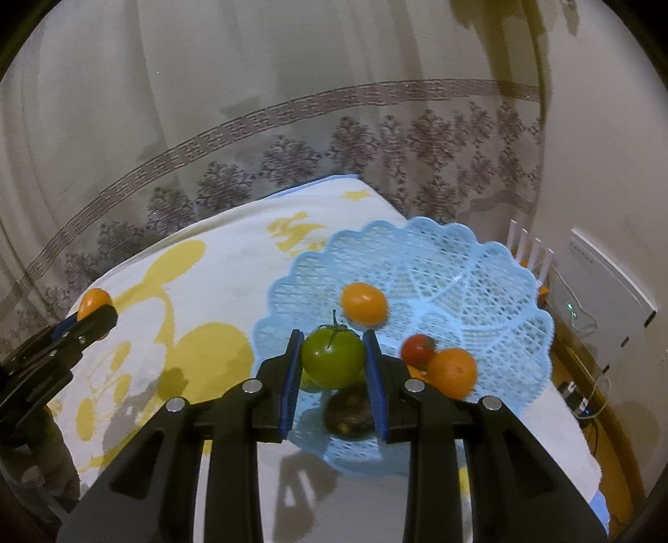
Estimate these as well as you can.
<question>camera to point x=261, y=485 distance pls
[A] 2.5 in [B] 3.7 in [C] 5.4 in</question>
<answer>C</answer>
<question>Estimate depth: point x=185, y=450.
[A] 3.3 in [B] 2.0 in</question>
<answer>B</answer>
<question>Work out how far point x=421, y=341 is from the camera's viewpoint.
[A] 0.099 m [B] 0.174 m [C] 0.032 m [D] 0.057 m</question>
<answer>B</answer>
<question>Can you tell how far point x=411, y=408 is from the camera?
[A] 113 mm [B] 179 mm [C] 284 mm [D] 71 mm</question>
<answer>D</answer>
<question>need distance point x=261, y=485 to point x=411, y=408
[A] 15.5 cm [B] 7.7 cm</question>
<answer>A</answer>
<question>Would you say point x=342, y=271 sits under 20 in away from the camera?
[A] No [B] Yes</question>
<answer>B</answer>
